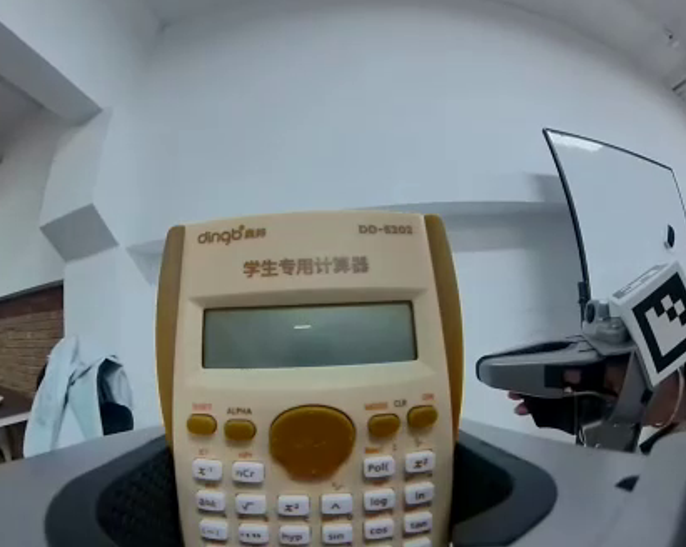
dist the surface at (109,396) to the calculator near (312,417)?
866 mm
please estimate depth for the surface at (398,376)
84 mm
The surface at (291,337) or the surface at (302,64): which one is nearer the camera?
the surface at (291,337)
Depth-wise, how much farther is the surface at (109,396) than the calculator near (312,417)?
437 mm
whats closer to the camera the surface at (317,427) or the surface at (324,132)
the surface at (317,427)
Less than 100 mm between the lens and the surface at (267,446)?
yes
